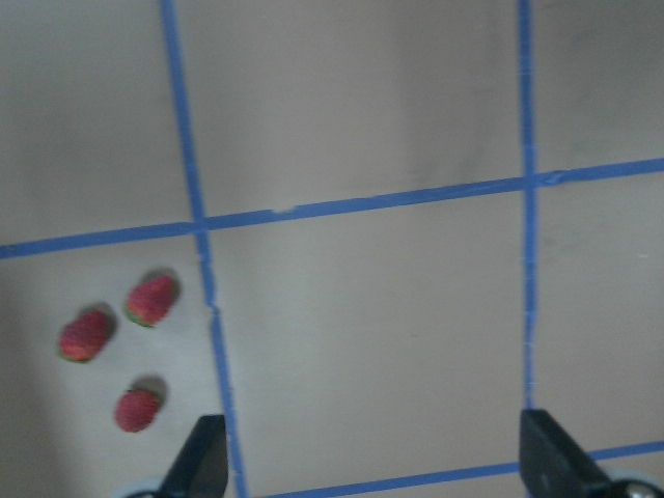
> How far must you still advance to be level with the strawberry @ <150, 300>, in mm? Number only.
175
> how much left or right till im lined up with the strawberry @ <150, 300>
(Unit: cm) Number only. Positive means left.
+14.1
